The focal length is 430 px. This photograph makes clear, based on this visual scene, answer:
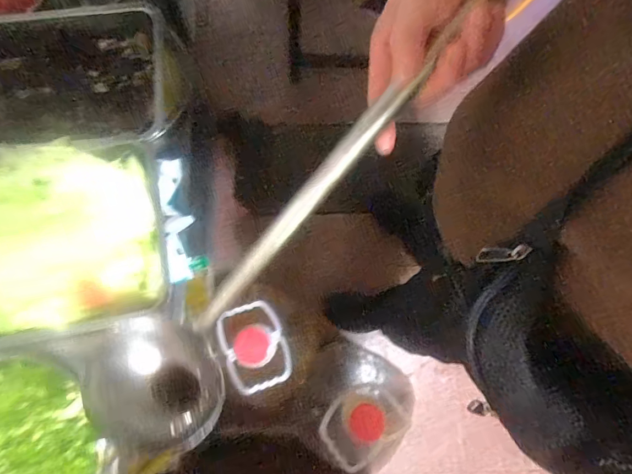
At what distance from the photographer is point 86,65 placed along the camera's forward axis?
597 millimetres

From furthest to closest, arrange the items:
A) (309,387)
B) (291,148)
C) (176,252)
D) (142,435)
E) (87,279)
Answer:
(291,148)
(309,387)
(176,252)
(87,279)
(142,435)

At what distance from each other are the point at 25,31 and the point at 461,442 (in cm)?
141.0

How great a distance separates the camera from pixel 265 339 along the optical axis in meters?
0.850

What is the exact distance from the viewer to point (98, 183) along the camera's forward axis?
54.5cm

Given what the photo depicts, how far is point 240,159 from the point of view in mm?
1140

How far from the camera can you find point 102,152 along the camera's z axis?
0.552 meters

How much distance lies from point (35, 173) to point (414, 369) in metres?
1.124

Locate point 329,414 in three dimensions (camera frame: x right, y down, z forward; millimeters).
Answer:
(24, 337, 817)

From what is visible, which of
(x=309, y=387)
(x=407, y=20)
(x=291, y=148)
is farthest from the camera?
(x=291, y=148)

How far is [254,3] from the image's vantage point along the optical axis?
3.116 feet

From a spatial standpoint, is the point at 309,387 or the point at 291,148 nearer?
the point at 309,387

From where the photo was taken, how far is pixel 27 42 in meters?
0.578

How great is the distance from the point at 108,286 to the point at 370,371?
0.656 m

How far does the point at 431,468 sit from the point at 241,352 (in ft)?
2.622

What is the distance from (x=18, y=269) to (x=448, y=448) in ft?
4.044

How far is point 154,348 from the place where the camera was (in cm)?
39.4

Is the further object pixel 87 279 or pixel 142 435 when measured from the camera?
pixel 87 279

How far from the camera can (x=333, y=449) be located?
0.791 meters

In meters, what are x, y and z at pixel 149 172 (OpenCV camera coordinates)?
(-0.224, -0.087, 0.563)

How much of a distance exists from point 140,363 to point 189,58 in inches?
26.32

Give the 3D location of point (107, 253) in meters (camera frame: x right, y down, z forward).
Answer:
(-0.262, 0.021, 0.525)
